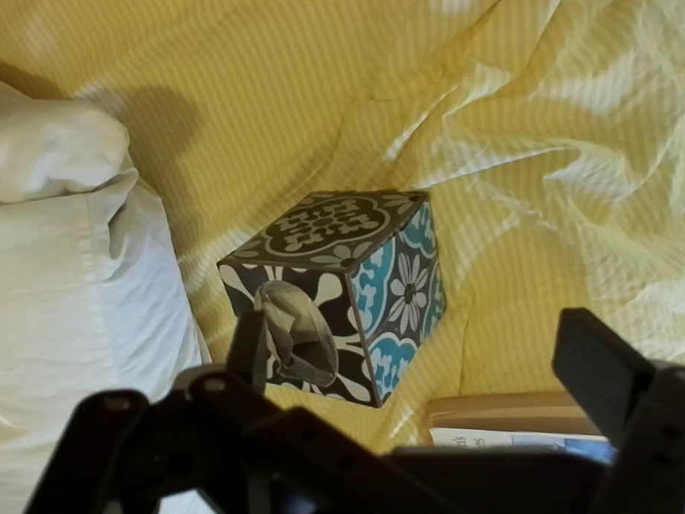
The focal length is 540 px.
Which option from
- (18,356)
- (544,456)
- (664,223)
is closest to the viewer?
(544,456)

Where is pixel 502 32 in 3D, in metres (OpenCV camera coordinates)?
(0.104, -0.147, 0.363)

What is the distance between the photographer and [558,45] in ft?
1.196

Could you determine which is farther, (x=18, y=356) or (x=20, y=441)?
(x=20, y=441)

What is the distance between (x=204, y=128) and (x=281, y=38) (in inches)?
4.23

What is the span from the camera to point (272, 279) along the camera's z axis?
0.361 metres

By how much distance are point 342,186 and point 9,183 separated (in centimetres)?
24.7

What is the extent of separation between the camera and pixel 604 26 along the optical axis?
37.0 cm

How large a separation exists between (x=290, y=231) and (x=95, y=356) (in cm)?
18.7

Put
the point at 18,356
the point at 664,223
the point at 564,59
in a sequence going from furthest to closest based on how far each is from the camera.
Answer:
the point at 664,223
the point at 18,356
the point at 564,59

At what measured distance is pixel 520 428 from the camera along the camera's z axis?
1.604 ft

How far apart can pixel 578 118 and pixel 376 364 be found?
0.710ft

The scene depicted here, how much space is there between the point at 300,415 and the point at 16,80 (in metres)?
0.518

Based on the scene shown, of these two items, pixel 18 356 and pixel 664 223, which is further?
pixel 664 223

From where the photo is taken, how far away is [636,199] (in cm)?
42.2

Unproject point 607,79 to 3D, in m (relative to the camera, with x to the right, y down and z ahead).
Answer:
(0.175, -0.117, 0.370)

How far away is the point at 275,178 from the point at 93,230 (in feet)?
0.507

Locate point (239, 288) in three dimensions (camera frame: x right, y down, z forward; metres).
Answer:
(-0.074, 0.022, 0.382)

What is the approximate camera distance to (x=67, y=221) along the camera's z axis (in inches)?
15.03

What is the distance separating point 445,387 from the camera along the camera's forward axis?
0.504 m

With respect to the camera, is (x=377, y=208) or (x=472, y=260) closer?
(x=377, y=208)

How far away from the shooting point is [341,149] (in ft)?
1.414

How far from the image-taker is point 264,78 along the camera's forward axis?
1.428 feet
